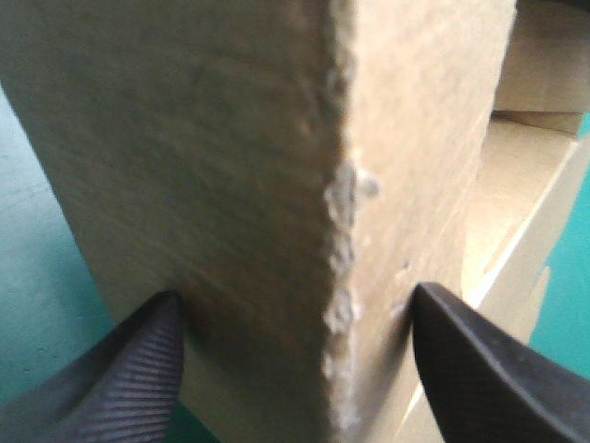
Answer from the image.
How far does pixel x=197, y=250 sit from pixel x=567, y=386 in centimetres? About 7 cm apart.
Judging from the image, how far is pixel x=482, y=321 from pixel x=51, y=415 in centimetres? Roughly 8 cm.
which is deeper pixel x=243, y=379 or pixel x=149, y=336 Pixel x=243, y=379 is farther.
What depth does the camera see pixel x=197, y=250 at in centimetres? 10 cm.
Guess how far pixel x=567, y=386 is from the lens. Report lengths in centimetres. 7 cm.
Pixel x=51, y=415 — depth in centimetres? That's 7 cm.
